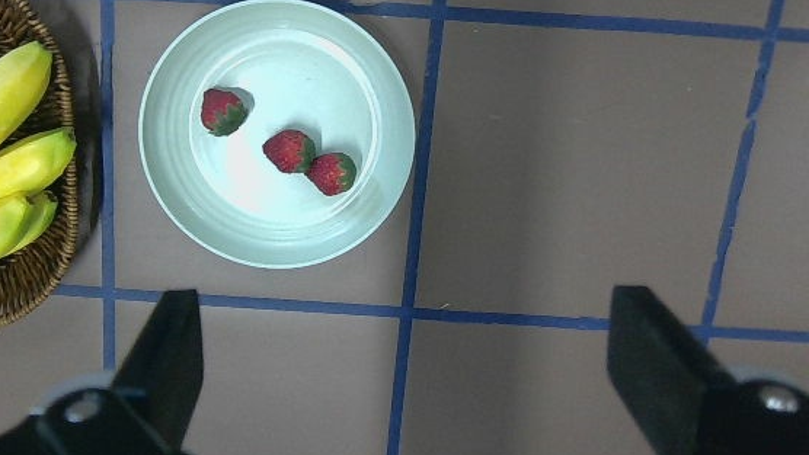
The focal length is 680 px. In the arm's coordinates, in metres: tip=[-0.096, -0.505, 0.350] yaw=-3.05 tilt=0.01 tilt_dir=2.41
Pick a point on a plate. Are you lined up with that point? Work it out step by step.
Plate: at (184, 196)
Where the gripper would land: (378, 91)
Gap right in the picture ~ -0.145 m
Gap up in the picture ~ -0.076 m
Picture right, in the arm's axes = (cos(yaw), sin(yaw)) = (cos(-3.05), sin(-3.05)) = (-0.996, -0.091)
Picture up, in the arm's axes = (-sin(yaw), cos(yaw)) = (0.091, -0.996)
Move = gap right * picture right + gap up * picture up = -0.145 * (-0.996, -0.091) + (-0.076) * (0.091, -0.996) = (0.138, 0.089) m
Goal = tip + move = (-0.096, -0.505) + (0.138, 0.089) = (0.042, -0.416) m
Length of the move = sqrt(0.138**2 + 0.089**2) = 0.164 m
Lined up (within 0.02 m)? 0.164 >= 0.02, so no
